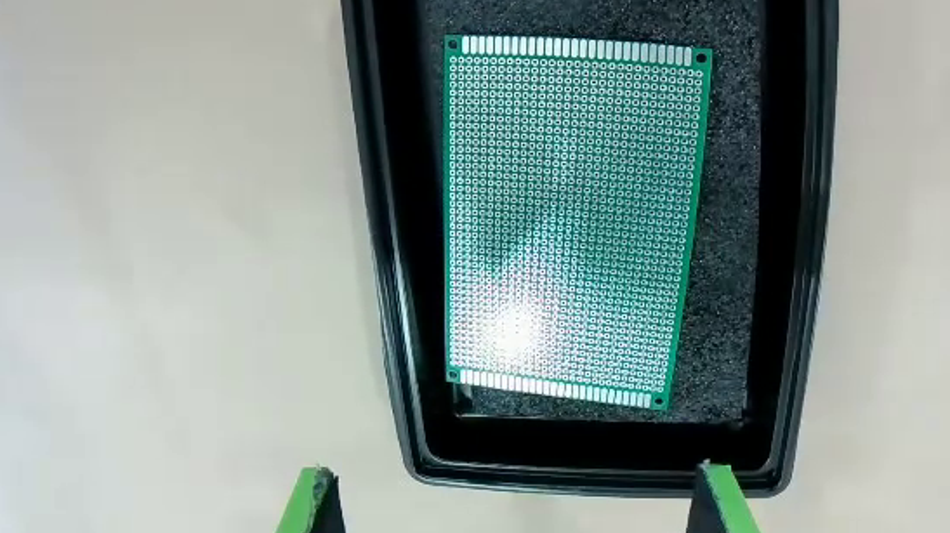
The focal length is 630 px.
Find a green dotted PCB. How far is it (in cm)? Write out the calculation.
Pixel: (573, 219)
Edges: (444, 210), (695, 230)
Size in pixels = sqrt((695 - 444)^2 + (230 - 210)^2) = 252 px
Real size ≈ 8.1 cm
Distance = focal length * real size / size in pixels = 630 * 8.1 / 252 = 20.2 cm
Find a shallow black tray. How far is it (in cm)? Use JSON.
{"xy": [386, 223], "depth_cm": 19.3}
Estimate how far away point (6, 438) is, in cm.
33.5
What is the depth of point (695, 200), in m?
0.187
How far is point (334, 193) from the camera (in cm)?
22.1
